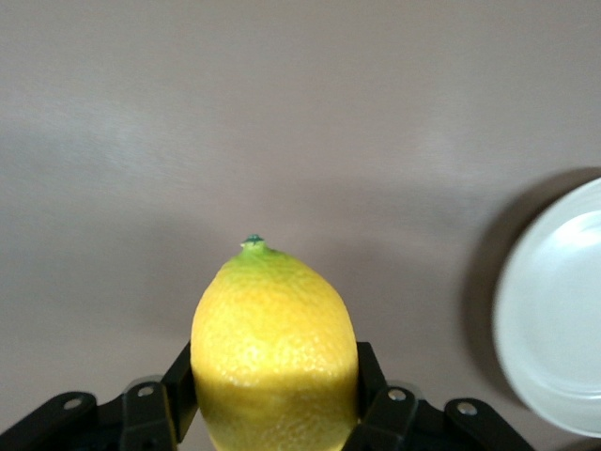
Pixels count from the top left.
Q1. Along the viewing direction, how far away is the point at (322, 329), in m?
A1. Depth: 0.120 meters.

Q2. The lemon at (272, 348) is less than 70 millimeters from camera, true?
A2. No

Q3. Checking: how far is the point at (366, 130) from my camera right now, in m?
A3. It's about 0.250 meters away.

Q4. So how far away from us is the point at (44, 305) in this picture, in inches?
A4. I'd say 10.0 inches.

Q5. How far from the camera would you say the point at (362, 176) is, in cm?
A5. Estimated at 25.5 centimeters.

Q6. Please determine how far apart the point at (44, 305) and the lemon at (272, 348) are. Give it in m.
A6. Close to 0.224 meters.

